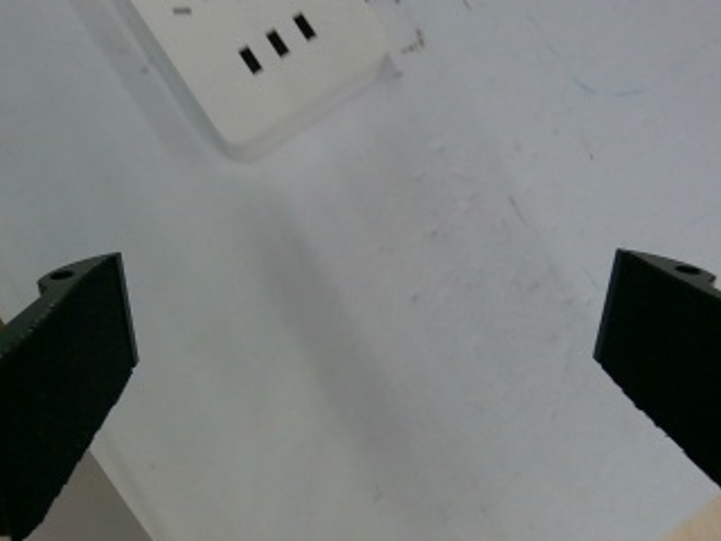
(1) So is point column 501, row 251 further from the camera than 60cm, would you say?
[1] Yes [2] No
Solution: 2
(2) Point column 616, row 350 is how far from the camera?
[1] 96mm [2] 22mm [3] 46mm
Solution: 1
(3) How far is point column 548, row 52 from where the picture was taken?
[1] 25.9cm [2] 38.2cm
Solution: 1
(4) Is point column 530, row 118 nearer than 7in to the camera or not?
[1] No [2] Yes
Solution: 1
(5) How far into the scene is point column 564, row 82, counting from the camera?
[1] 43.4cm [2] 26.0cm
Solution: 2
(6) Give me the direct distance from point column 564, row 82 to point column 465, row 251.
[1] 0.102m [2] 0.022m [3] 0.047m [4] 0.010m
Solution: 1
